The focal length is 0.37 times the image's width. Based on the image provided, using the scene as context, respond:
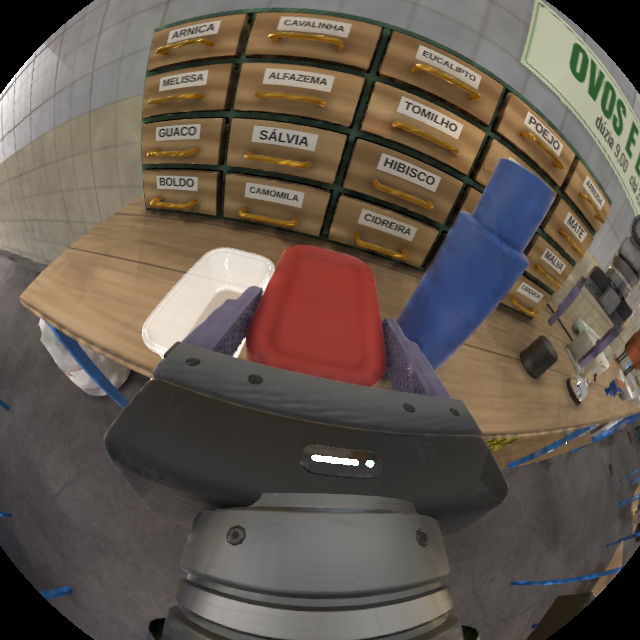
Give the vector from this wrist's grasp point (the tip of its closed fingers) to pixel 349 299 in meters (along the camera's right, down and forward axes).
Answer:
(0.024, -0.015, 0.017)

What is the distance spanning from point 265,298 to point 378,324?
8.9cm

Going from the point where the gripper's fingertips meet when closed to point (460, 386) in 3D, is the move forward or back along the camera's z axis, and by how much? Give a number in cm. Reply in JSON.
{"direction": "forward", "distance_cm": 9.8}

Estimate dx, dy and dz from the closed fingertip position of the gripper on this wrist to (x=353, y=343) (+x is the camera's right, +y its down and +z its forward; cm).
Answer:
(2.2, 2.0, -1.9)

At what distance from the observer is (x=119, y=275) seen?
0.27 m

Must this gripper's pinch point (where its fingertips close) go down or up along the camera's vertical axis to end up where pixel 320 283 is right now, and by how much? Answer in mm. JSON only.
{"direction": "up", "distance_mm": 30}

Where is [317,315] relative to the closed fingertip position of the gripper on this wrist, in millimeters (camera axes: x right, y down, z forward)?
(-3, -1, -7)

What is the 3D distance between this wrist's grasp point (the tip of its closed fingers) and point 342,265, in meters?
0.08

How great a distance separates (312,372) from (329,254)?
15.1 cm

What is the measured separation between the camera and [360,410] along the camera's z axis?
0.07 metres

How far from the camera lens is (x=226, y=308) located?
12.8 cm

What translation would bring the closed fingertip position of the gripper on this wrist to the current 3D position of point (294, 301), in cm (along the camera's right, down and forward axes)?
(-2.1, -1.2, -0.1)

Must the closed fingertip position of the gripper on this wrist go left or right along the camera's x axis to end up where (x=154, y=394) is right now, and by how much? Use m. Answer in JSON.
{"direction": "left", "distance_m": 0.043}

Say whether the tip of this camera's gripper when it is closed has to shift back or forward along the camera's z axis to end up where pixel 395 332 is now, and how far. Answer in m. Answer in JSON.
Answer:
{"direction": "back", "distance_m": 0.025}

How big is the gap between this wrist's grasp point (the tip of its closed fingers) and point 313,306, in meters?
0.01

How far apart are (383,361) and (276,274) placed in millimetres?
114

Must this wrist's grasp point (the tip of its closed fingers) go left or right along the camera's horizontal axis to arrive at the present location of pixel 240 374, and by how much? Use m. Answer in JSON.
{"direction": "left", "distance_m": 0.025}

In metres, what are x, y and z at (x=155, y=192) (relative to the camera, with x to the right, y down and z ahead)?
(-0.357, -0.277, 0.372)

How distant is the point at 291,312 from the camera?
17.5 cm

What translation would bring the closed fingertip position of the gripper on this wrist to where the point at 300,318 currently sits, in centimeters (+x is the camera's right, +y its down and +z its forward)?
(-1.6, 0.2, -1.3)
